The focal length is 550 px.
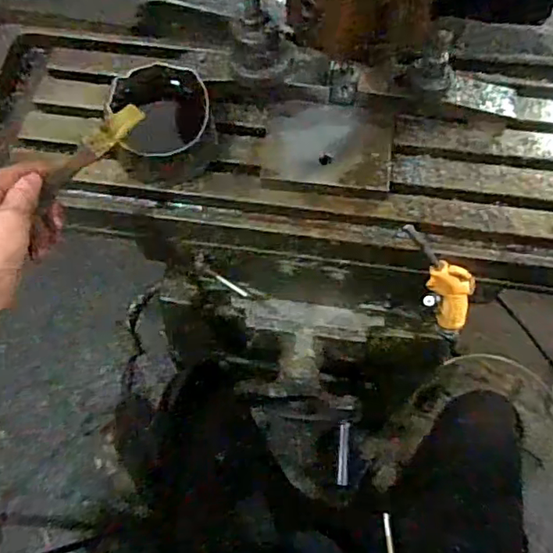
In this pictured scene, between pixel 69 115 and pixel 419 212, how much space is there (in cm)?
39.6

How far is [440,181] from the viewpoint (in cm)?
57.7

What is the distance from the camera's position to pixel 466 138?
0.604 metres

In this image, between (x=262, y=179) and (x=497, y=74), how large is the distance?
12.04 inches

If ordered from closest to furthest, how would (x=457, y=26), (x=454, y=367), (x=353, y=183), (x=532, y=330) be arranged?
(x=353, y=183) < (x=457, y=26) < (x=454, y=367) < (x=532, y=330)

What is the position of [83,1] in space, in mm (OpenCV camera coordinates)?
(-462, -658, 1321)

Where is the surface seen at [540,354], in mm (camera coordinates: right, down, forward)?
(664, 197, 1396)

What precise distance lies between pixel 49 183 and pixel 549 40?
556mm

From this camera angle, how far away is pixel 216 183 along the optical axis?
0.565 metres

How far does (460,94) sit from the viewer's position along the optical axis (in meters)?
0.561

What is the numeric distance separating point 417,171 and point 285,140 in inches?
5.53

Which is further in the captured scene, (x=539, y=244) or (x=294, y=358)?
(x=294, y=358)

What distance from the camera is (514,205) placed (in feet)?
1.876

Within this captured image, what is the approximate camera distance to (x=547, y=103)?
621 mm

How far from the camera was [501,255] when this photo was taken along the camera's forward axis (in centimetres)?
56.7

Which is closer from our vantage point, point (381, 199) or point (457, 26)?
point (381, 199)

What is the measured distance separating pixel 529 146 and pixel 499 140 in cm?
3.2

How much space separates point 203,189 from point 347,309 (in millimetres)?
242

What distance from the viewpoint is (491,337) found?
1395 millimetres

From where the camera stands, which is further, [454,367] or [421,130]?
[454,367]

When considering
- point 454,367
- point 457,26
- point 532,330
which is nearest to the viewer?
point 457,26

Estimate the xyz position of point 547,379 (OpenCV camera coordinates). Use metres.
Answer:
(0.676, 0.256, 1.385)

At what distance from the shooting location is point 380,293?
66.8 centimetres
